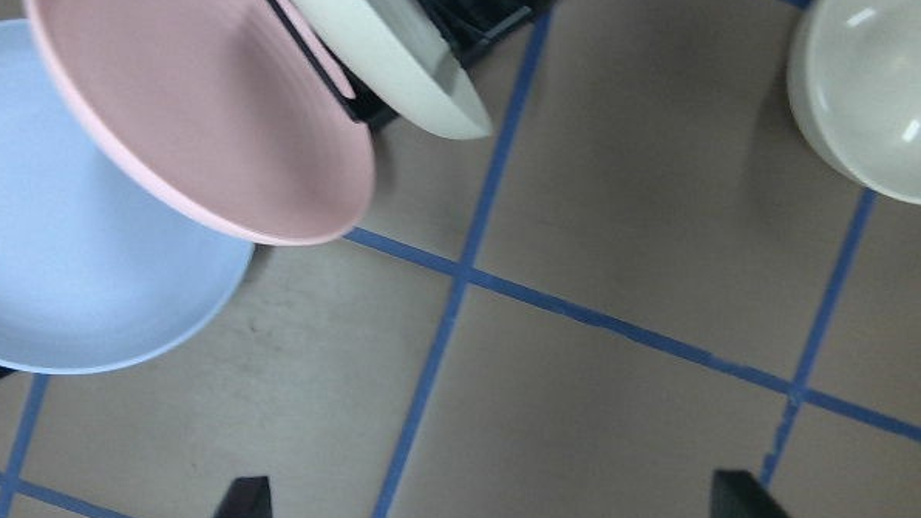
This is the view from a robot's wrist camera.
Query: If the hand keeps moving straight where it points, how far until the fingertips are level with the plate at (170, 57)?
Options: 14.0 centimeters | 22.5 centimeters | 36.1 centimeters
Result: 22.5 centimeters
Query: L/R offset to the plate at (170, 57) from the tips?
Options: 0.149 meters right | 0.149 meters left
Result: 0.149 meters left
